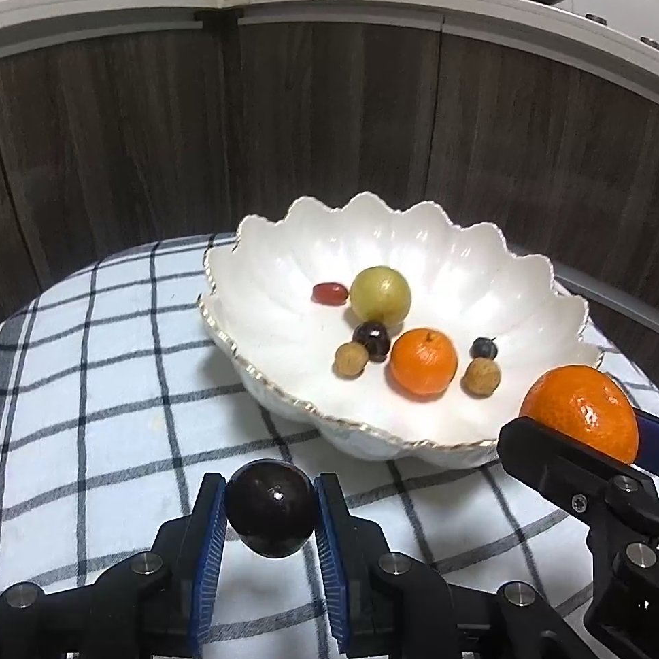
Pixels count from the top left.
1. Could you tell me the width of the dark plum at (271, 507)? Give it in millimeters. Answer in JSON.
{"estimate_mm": 25}
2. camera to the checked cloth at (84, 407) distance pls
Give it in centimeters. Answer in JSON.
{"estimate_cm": 27}
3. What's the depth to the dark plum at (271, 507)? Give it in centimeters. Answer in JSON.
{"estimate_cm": 10}
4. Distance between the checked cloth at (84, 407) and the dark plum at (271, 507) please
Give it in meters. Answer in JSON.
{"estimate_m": 0.21}
